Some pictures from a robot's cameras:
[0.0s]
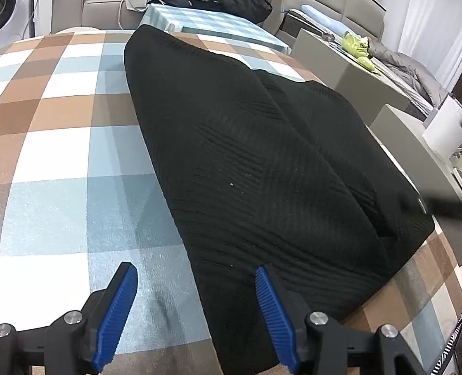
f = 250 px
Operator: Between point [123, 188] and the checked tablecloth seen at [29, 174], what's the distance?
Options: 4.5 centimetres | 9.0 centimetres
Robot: 9.0 centimetres
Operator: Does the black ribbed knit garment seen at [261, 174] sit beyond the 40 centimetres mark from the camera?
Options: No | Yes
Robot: No
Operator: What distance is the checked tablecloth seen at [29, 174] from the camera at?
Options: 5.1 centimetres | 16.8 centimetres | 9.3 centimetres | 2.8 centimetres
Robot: 16.8 centimetres
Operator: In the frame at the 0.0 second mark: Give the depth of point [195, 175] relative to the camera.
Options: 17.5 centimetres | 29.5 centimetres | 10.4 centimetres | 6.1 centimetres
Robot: 17.5 centimetres
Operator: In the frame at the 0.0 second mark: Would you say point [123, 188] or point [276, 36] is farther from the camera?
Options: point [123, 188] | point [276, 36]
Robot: point [276, 36]
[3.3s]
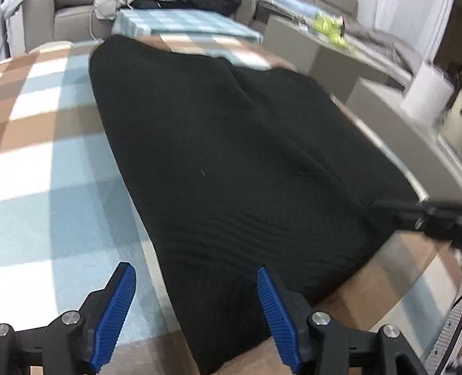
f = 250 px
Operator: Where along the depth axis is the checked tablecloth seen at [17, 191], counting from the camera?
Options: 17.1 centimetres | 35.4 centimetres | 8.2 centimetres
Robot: 17.1 centimetres
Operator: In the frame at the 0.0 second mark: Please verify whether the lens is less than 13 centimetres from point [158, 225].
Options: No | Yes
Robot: No
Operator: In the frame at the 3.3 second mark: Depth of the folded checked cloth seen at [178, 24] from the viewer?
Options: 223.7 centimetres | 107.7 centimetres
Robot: 107.7 centimetres
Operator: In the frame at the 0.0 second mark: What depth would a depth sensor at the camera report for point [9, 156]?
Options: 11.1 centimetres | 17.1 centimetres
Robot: 17.1 centimetres
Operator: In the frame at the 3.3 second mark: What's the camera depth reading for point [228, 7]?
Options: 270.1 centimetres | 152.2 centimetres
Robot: 152.2 centimetres
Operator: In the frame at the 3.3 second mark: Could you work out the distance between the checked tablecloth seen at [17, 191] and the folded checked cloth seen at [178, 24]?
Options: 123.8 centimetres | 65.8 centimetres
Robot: 123.8 centimetres
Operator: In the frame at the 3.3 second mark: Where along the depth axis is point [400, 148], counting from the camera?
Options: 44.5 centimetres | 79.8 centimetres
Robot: 44.5 centimetres
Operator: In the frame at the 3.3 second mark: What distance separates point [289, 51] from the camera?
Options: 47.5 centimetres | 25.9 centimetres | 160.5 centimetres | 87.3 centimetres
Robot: 87.3 centimetres
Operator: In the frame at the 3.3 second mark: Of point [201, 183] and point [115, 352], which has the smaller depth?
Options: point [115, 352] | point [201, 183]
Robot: point [115, 352]
